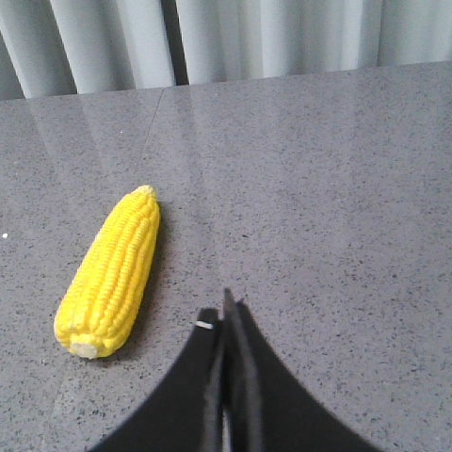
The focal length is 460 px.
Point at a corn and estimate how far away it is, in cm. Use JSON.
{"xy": [95, 315], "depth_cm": 29.9}
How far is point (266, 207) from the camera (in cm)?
43.8
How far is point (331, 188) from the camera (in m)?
0.451
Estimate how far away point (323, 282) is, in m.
0.356
